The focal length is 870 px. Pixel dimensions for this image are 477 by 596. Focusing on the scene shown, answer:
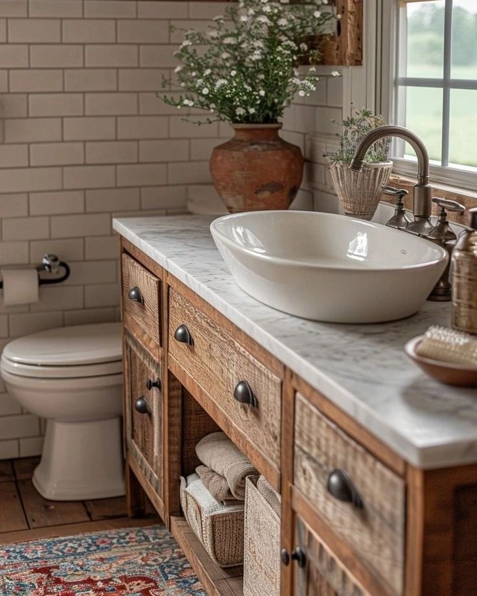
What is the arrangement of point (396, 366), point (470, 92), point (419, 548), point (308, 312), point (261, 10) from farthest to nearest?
point (261, 10)
point (470, 92)
point (308, 312)
point (396, 366)
point (419, 548)

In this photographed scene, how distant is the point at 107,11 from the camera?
130 inches

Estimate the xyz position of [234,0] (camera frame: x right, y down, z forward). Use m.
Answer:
(-0.02, -1.16, 3.41)

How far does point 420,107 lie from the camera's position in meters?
2.47

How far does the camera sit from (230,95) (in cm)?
273

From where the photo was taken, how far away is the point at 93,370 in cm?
297

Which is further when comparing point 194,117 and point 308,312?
point 194,117

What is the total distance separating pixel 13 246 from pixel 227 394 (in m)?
1.74

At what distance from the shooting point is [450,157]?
2330mm

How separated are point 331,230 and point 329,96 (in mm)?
853

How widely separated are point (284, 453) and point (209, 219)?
1.47 m

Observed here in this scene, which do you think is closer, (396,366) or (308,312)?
(396,366)

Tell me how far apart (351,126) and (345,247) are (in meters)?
0.49

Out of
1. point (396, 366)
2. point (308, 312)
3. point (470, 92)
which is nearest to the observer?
point (396, 366)

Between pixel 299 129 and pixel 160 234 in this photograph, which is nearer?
pixel 160 234

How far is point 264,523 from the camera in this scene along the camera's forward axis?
6.15ft

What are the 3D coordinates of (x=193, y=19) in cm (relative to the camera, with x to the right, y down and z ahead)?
(-18, -109, 341)

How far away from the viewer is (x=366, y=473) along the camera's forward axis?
4.04ft

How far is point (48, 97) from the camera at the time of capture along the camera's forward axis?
3299mm

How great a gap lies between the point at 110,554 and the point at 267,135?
4.65ft

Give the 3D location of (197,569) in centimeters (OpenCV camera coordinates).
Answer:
(-11, 70, 225)

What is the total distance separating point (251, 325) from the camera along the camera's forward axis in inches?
63.8

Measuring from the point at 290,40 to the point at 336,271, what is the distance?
150 centimetres
